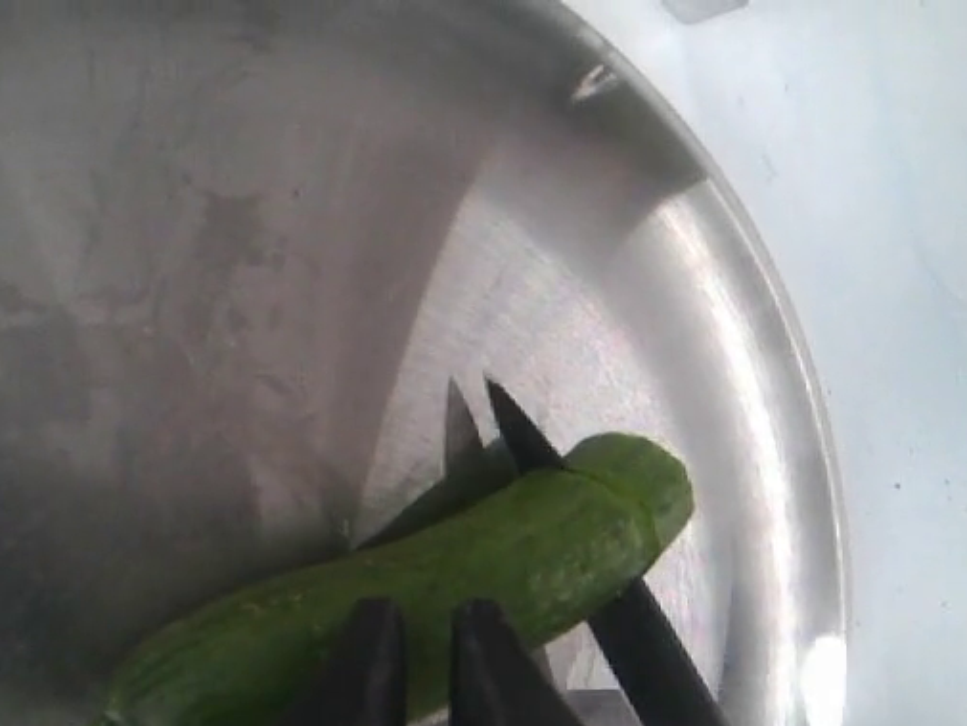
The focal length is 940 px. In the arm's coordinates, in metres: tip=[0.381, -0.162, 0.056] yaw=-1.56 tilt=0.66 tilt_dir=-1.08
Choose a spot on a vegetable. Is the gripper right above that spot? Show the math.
Vegetable: at (546, 546)
Going straight down, the gripper lands at: (414, 662)
Gap right in the image ≈ 0.026 m
Gap up in the image ≈ 0.012 m
Image right, in the arm's axes = (cos(yaw), sin(yaw)) = (cos(-1.56), sin(-1.56)) = (0.011, -1.000)
Image up, in the arm's axes = (-sin(yaw), cos(yaw)) = (1.000, 0.011)
Move = gap right × image right + gap up × image up = 0.026 × (0.011, -1.000) + 0.012 × (1.000, 0.011) = (0.012, -0.026) m
Goal = tip + move = (0.381, -0.162) + (0.012, -0.026) = (0.393, -0.188) m
Distance to move = √(0.012² + (-0.026)²) = 0.029 m
Lined up (within 0.02 m)? 0.029 ≥ 0.02, so no
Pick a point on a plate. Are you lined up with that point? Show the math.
Plate: at (159, 269)
Going straight down, the gripper lands at: (414, 662)
Gap right in the image ≈ -0.018 m
Gap up in the image ≈ 0.052 m
Image right, in the arm's axes = (cos(yaw), sin(yaw)) = (cos(-1.56), sin(-1.56)) = (0.011, -1.000)
Image up, in the arm's axes = (-sin(yaw), cos(yaw)) = (1.000, 0.011)
Move = gap right × image right + gap up × image up = -0.018 × (0.011, -1.000) + 0.052 × (1.000, 0.011) = (0.052, 0.019) m
Goal = tip + move = (0.381, -0.162) + (0.052, 0.019) = (0.433, -0.143) m
Distance to move = √(0.052² + 0.019²) = 0.055 m
Lined up (within 0.02 m)? 0.055 ≥ 0.02, so no
